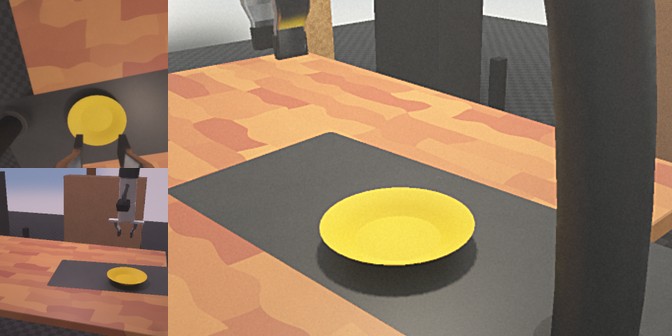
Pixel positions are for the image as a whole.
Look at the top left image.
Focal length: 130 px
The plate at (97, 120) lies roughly 24 centimetres from the fingertips.
